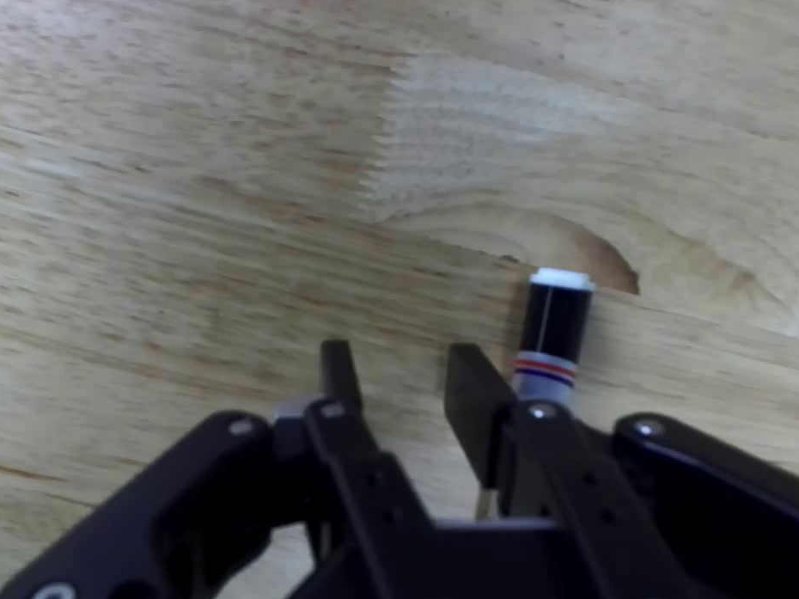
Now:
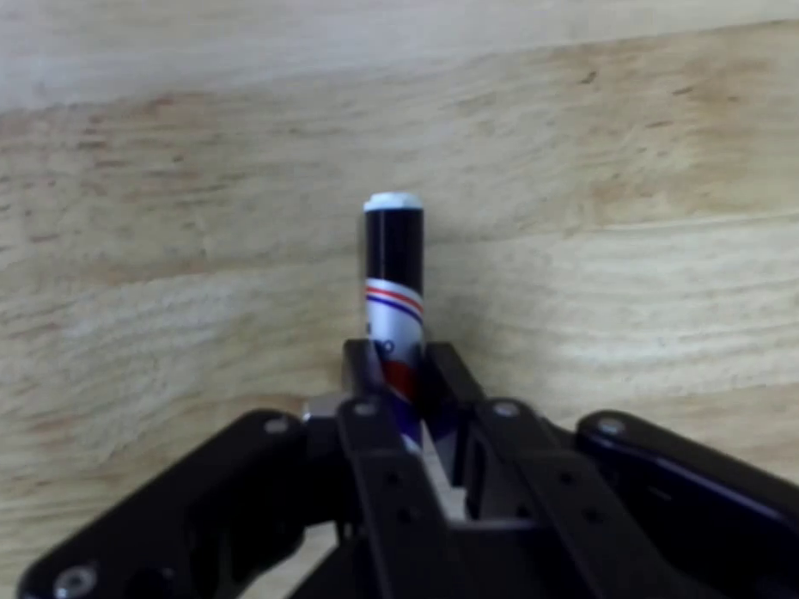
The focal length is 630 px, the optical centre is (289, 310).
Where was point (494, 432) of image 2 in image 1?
on the gripper
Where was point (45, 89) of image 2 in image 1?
out of view
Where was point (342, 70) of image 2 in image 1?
out of view
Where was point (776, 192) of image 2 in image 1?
out of view
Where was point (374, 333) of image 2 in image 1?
moved
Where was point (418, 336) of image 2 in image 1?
moved
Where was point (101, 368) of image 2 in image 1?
[415, 130]
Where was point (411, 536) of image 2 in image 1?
on the gripper
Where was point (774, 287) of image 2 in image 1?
out of view
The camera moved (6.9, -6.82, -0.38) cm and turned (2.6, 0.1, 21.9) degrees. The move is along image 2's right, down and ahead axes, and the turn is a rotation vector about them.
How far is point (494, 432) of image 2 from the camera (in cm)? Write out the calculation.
Match in image 1: it moves with the camera, so can't triangulate
Depth ≈ 11.9 cm
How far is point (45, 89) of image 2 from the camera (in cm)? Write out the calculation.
Match in image 1: out of view, so can't triangulate
Depth ≈ 17.8 cm
